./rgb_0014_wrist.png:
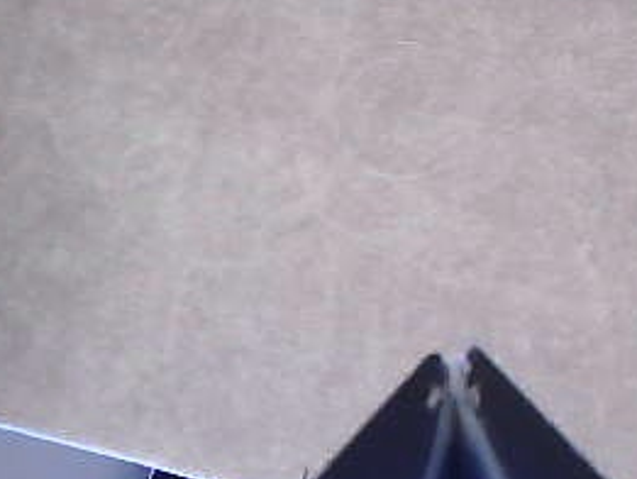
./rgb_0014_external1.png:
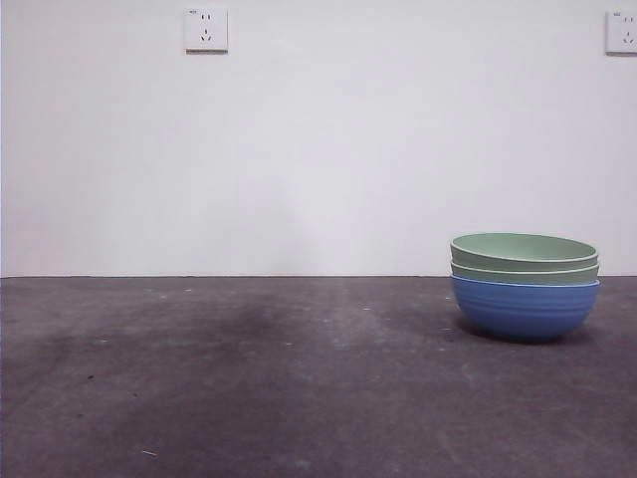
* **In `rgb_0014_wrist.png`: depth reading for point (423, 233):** 14.6 inches.
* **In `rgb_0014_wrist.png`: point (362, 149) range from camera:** 15.0 inches.
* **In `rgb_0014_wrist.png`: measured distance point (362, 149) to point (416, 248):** 1.5 inches.
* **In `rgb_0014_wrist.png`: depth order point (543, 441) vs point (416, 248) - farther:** Point (416, 248).
